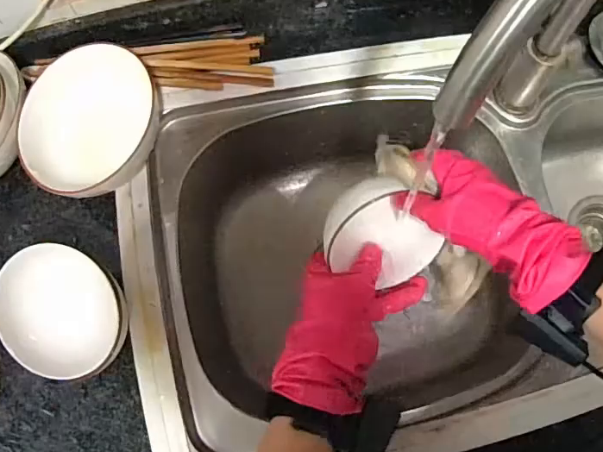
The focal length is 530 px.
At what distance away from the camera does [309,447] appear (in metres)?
0.358

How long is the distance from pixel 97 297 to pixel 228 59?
0.284 metres

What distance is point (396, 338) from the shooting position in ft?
2.114

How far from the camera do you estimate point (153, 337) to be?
48.3 centimetres

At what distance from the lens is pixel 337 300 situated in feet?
1.377

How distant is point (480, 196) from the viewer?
1.316ft

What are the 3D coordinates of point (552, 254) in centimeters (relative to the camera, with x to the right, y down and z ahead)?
(17.8, 2.4, 35.0)

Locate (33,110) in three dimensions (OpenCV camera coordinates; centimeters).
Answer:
(-27.3, -10.3, 47.4)

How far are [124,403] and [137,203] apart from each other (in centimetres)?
19.6

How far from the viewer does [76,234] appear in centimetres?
51.9

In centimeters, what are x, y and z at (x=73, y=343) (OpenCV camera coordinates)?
(-18.5, 9.8, 39.2)

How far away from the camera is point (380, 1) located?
1.737ft

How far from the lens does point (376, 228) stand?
0.511 m

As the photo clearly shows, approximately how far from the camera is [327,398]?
0.379m
